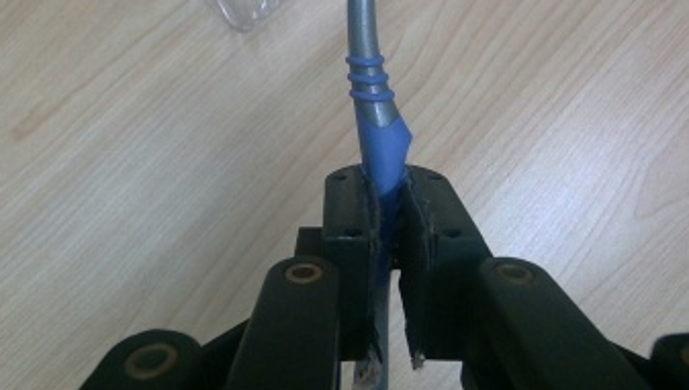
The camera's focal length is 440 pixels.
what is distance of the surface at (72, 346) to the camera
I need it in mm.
Estimated at 182 millimeters.

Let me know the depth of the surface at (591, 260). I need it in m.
Roughly 0.189 meters.

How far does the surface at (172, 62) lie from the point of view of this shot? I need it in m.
Roughly 0.194 meters.

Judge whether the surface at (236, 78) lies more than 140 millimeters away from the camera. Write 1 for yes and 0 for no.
1

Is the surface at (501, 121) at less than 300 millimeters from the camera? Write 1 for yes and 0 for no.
1

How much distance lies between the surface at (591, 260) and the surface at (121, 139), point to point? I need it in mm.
approx 209 millimeters

